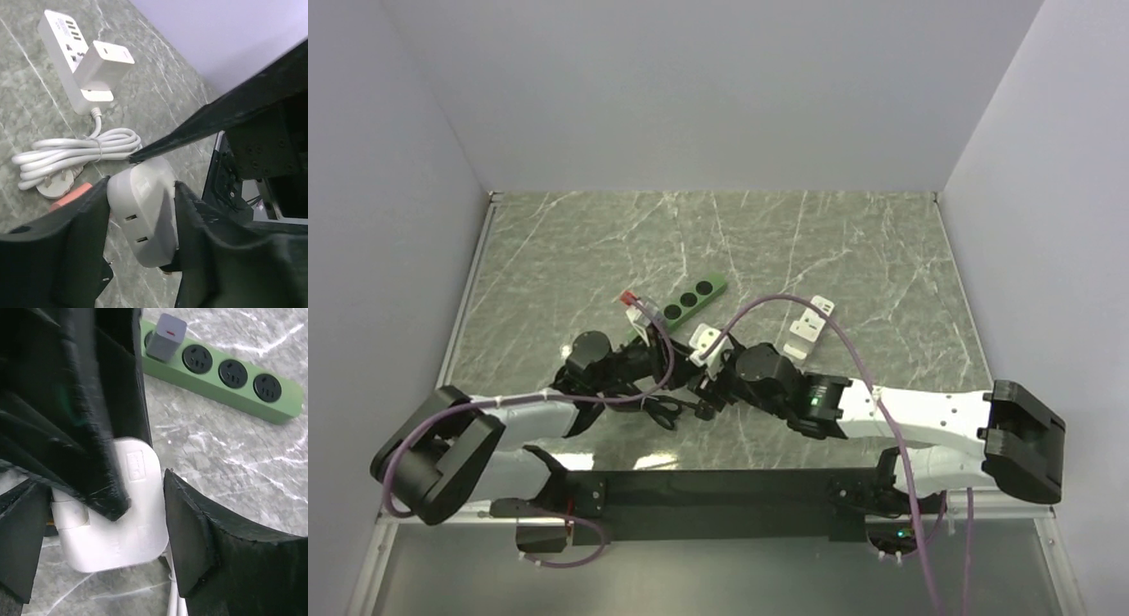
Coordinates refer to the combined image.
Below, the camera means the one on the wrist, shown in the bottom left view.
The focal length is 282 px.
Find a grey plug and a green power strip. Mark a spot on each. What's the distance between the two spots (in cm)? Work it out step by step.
Grey plug: at (170, 327), depth ~ 26.9 cm
Green power strip: at (225, 377), depth ~ 31.1 cm
Gap in the image plane ~ 7.9 cm
Depth gap = 31.1 - 26.9 = 4.2 cm
Straight-line distance = sqrt(gap in the image plane**2 + depth gap**2) = sqrt(7.9**2 + 4.2**2) = 8.9 cm
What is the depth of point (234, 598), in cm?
6.4
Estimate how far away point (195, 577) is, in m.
0.088
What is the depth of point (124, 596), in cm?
26.3
